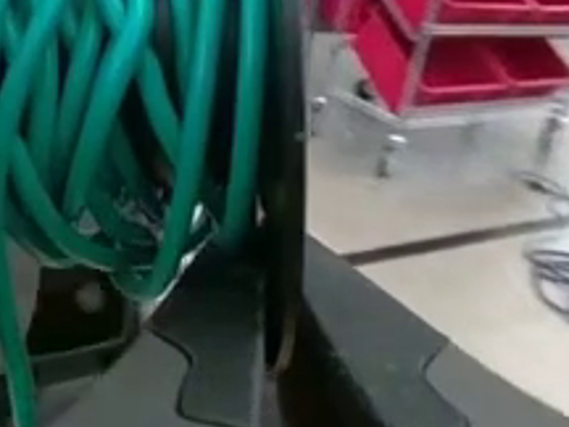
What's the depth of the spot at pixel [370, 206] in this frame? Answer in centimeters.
302.2
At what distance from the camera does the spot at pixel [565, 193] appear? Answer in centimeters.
356.9
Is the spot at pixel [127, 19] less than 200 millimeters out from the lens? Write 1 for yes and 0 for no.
1
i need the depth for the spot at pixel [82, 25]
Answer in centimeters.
9.9
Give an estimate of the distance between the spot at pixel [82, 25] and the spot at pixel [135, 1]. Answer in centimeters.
0.7
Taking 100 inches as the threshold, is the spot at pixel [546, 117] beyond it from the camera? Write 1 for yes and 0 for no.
1
